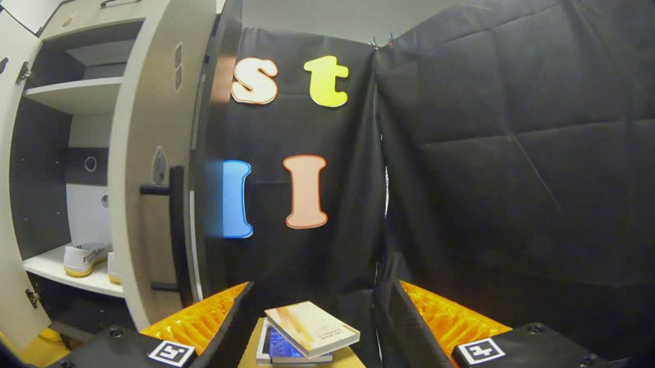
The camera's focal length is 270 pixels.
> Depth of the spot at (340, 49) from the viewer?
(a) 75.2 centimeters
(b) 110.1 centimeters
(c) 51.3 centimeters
(b) 110.1 centimeters
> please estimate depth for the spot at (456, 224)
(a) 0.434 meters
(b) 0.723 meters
(b) 0.723 meters
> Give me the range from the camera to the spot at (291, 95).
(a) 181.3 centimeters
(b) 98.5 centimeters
(b) 98.5 centimeters
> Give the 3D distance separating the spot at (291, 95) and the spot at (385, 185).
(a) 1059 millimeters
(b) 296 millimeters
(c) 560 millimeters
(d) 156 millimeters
(c) 560 millimeters
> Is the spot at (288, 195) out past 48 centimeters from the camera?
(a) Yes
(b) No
(a) Yes
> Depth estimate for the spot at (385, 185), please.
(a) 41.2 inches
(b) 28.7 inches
(a) 41.2 inches
